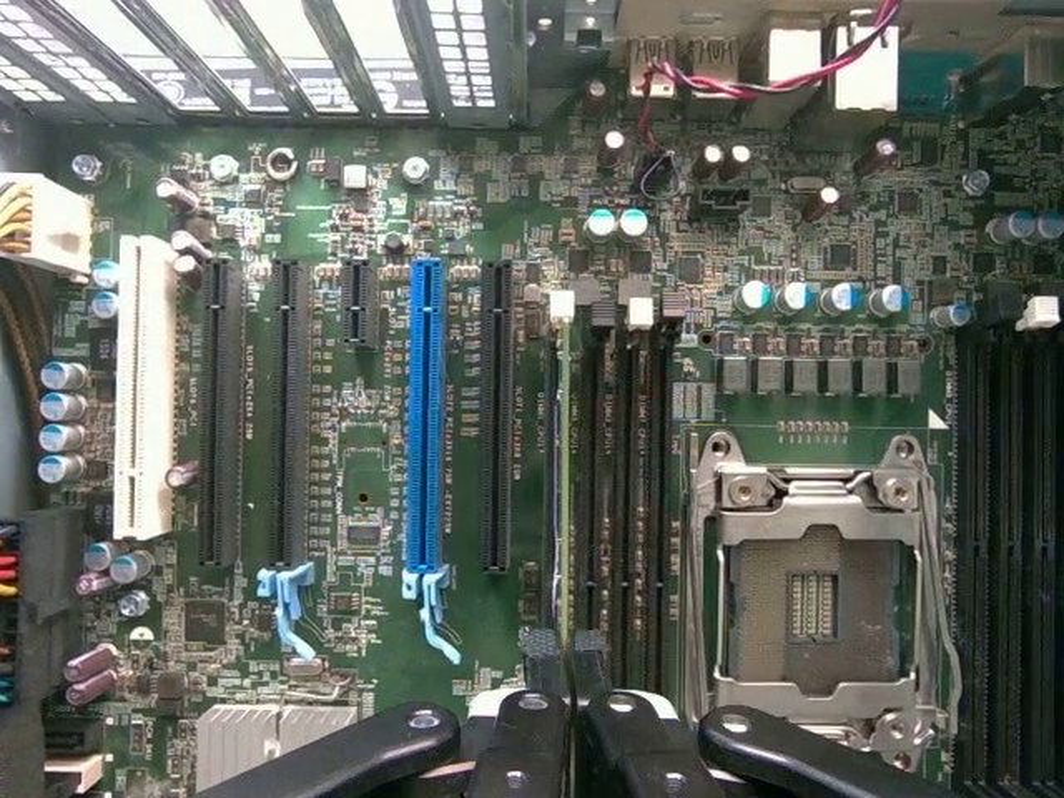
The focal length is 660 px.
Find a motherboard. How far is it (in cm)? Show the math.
Location: (434, 394)
Edges: (52, 458), (962, 440)
Size in the image = sqrt((962 - 52)**2 + (458 - 440)**2) = 910 px
Physical size ~ 27.6 cm
Distance from the camera = focal length * physical size / size in the image = 660 * 27.6 / 910 = 20.0 cm
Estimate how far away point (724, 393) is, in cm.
20.0
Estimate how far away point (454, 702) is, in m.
0.20
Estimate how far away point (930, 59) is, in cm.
18.9
